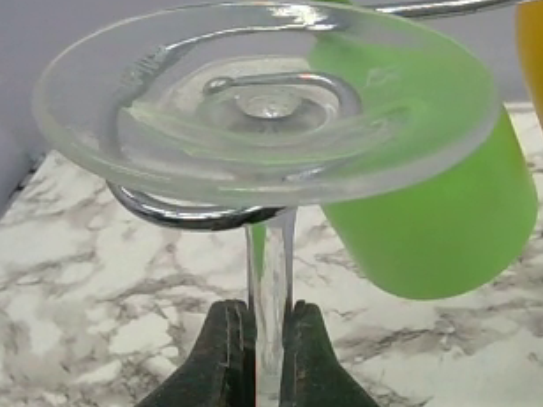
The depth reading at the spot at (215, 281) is 23 inches.
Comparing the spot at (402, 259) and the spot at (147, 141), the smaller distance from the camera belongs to the spot at (147, 141).
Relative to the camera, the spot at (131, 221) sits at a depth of 27 inches.
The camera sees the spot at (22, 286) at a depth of 27 inches.
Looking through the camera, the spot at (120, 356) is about 22 inches away.
